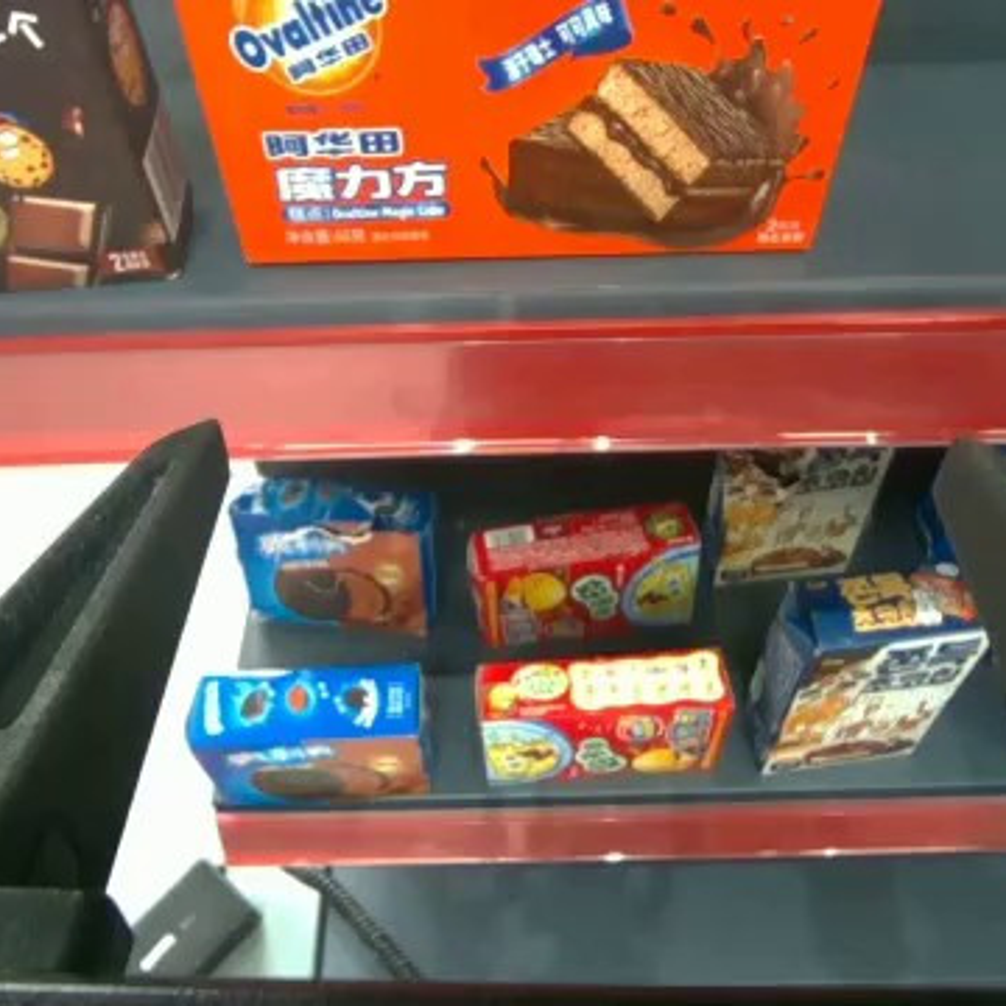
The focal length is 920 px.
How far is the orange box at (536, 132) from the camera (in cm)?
21.1
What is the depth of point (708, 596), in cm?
56.9
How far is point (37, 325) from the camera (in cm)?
23.5
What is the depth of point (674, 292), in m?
0.234
